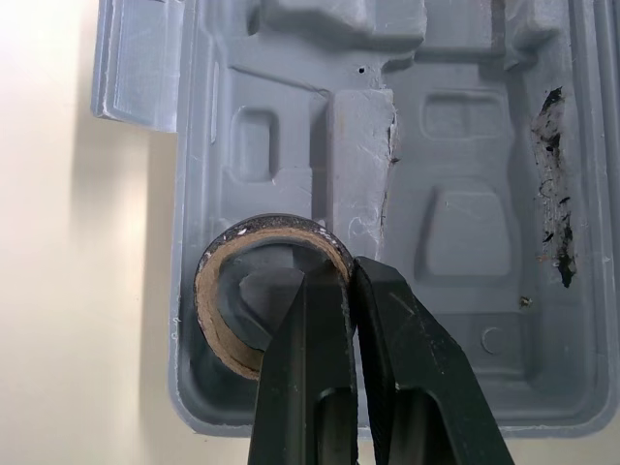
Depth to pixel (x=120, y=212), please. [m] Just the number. 0.11
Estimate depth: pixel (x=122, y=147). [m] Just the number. 0.11
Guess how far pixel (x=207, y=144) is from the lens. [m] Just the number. 0.10
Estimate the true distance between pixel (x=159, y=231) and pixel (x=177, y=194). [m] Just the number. 0.02
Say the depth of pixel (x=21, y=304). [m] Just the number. 0.11
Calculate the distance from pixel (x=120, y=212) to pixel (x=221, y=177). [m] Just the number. 0.03
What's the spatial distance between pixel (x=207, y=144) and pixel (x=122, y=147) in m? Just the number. 0.03
